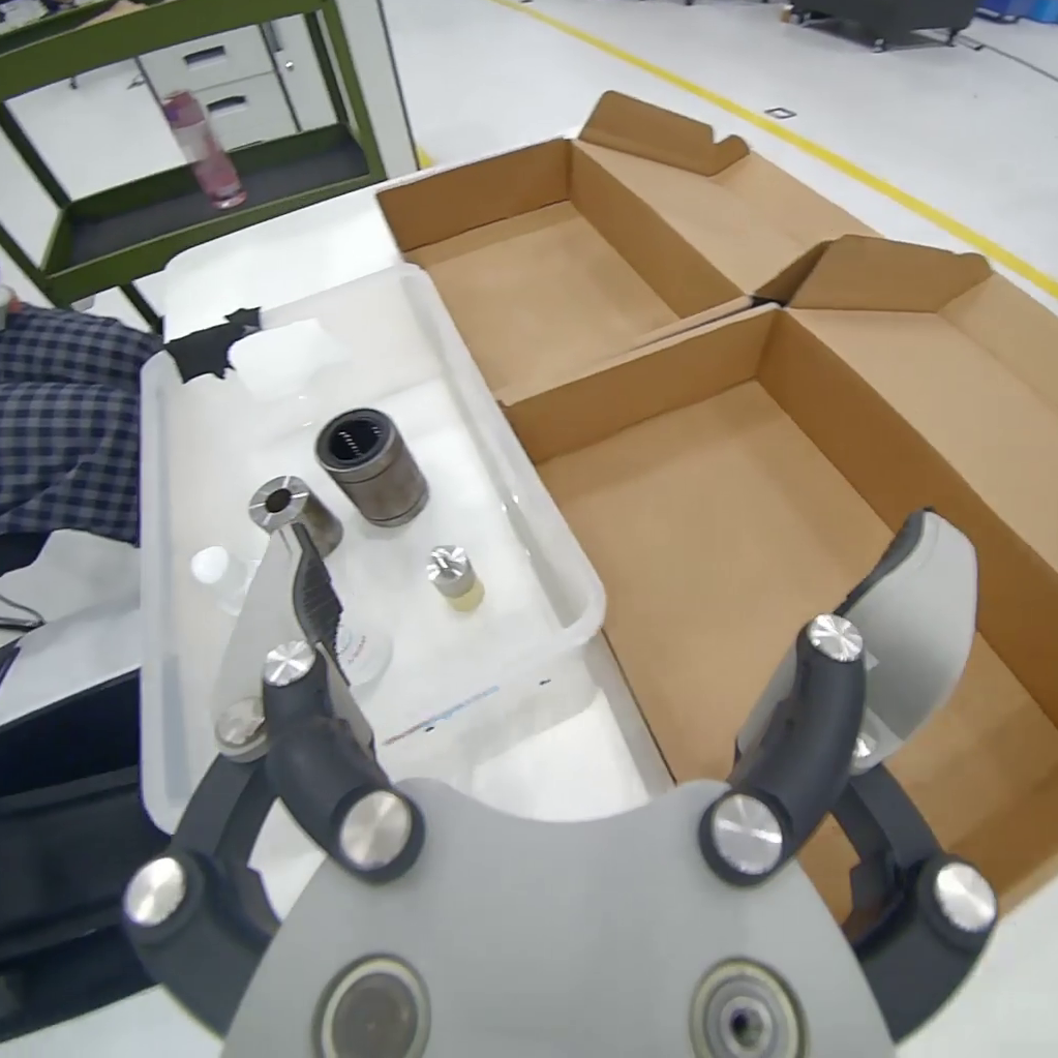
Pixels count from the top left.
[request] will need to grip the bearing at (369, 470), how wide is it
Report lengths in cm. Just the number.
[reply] 4.9
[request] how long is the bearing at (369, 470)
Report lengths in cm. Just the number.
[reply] 8.4
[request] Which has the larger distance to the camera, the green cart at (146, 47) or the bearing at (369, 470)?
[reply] green cart
